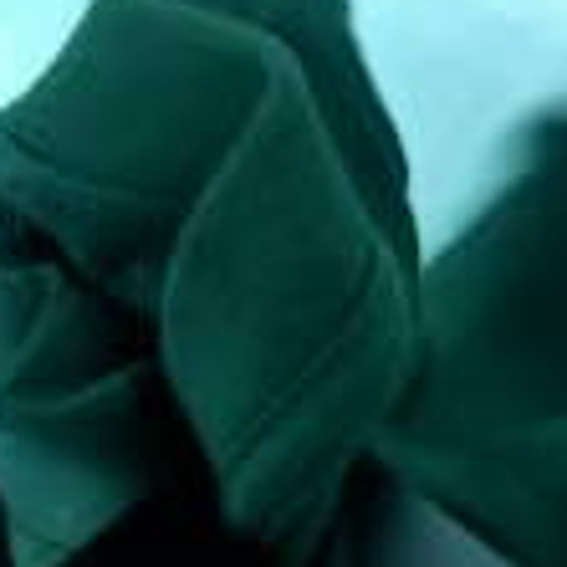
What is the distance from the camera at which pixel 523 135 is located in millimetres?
408

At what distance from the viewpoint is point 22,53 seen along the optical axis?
533 millimetres

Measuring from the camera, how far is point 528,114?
0.409 m

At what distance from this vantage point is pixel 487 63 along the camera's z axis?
1.378 feet

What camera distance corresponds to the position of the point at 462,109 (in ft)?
1.388

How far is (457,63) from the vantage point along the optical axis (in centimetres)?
42.7
